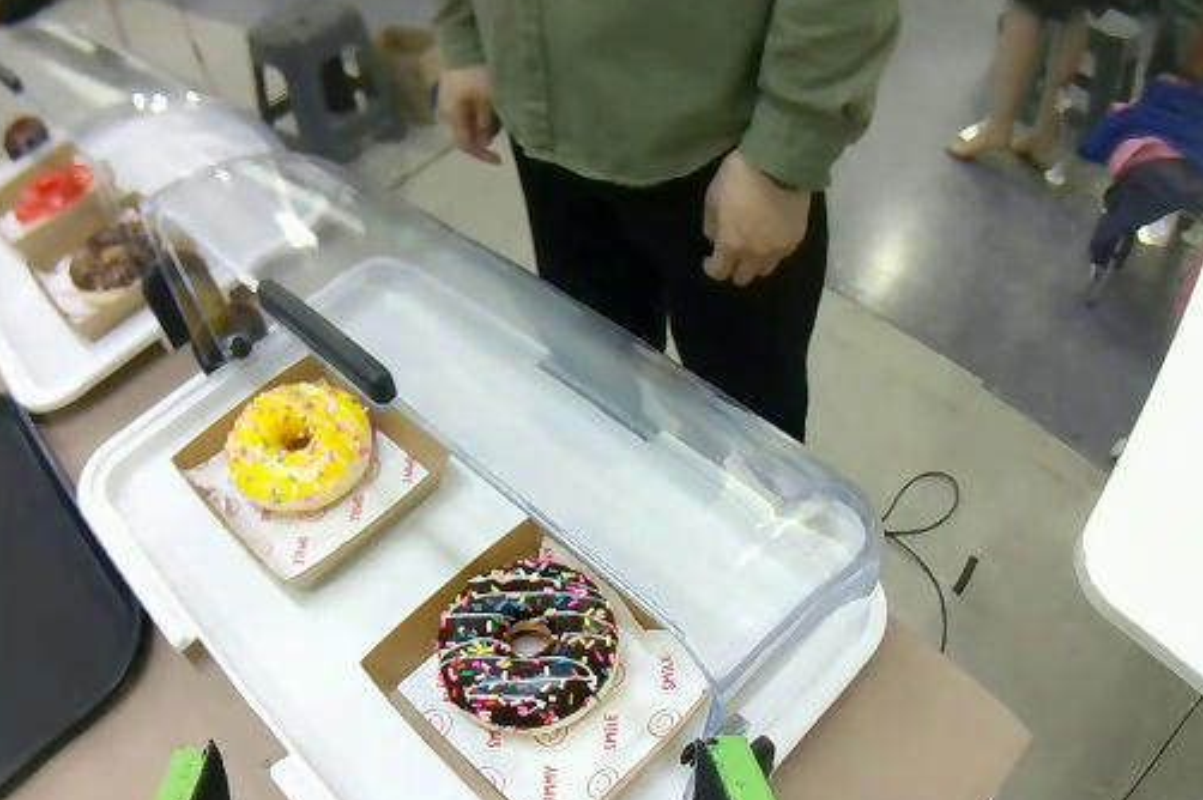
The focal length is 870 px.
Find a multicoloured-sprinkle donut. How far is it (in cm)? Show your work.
Location: (545, 602)
Edges: (439, 644), (617, 644)
Size in pixels = 617 - 439 = 178 px
Physical size ~ 8.8 cm
Distance from the camera = focal length * physical size / size in pixels = 870 * 8.8 / 178 = 43.0 cm
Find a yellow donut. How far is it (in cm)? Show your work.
Location: (300, 444)
Edges: (226, 454), (372, 441)
Size in pixels = sqrt((372 - 226)**2 + (454 - 441)**2) = 147 px
Physical size ~ 9.3 cm
Distance from the camera = focal length * physical size / size in pixels = 870 * 9.3 / 147 = 55.0 cm
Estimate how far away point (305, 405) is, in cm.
53.3
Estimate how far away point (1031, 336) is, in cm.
163.3
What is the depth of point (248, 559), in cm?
50.8
